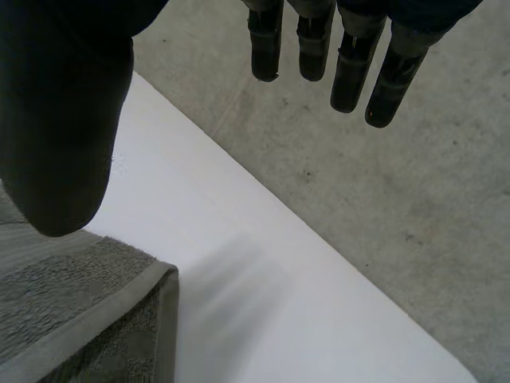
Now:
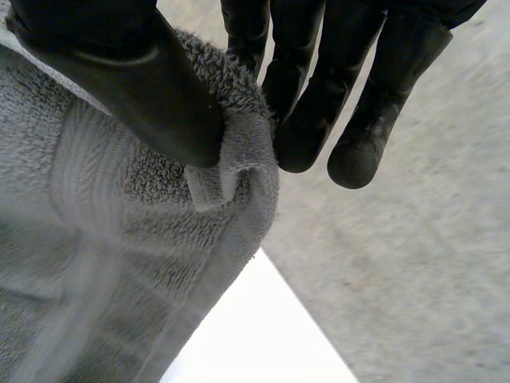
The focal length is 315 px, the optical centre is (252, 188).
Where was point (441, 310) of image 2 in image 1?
out of view
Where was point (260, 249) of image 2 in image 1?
[297, 217]
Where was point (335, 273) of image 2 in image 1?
[393, 226]
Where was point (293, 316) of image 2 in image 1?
[353, 286]
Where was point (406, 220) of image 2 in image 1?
[473, 144]
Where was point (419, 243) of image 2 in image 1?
[496, 169]
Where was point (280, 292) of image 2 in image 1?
[332, 261]
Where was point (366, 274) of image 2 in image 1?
[431, 220]
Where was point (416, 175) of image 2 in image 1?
[478, 84]
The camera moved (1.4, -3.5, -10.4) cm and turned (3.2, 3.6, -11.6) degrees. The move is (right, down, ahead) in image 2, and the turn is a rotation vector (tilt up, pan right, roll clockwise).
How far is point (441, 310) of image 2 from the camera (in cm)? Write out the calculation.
Match in image 1: out of view, so can't triangulate
Depth ≈ 56.7 cm
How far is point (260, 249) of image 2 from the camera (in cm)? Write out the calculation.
Match in image 1: (297, 217)
Lens distortion: small
With the camera's turn undone = (297, 217) rotated by (-3.2, -3.6, 11.6) degrees = (269, 241)
Parallax in x = 269 − 260 = 9 px, too small to triangulate
Depth ≈ 69.7 cm
